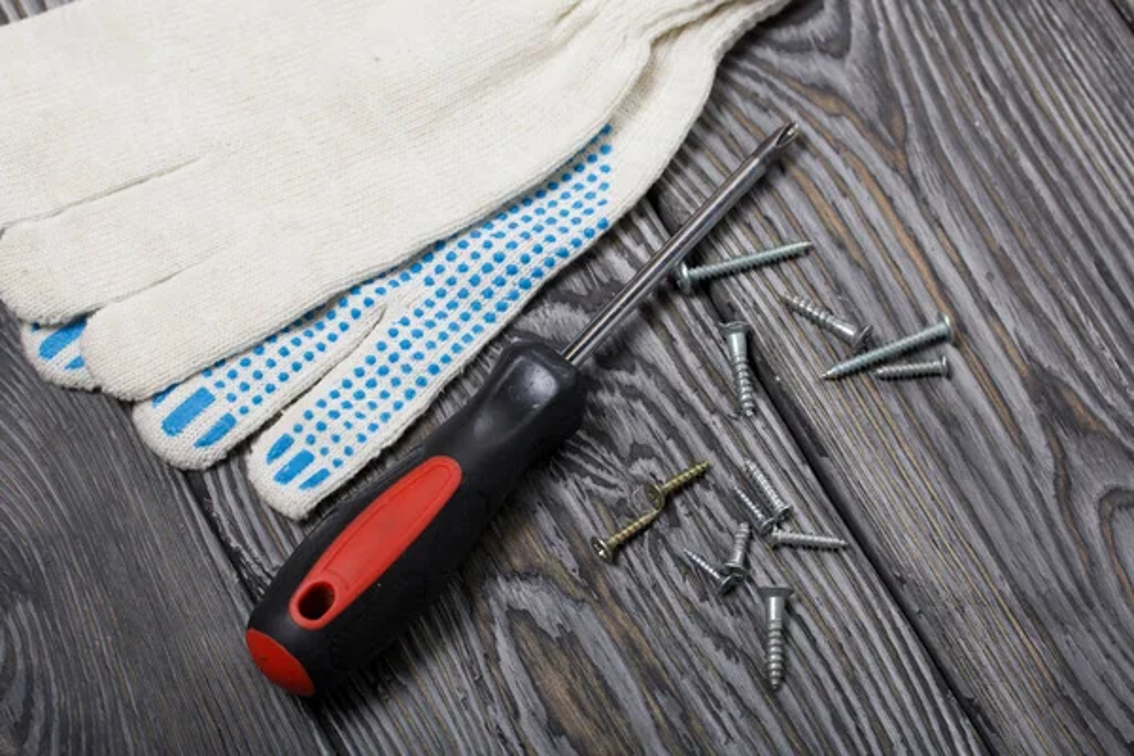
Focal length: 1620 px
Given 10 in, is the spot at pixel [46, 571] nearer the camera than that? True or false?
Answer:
false
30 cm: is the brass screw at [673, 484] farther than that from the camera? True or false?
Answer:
true
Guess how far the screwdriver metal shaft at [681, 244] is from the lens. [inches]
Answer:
roughly 18.4 in
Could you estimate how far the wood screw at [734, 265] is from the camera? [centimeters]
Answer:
roughly 48.0 cm
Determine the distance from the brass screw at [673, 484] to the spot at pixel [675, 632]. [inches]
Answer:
roughly 1.6 in
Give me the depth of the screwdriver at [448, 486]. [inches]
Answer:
roughly 17.0 in
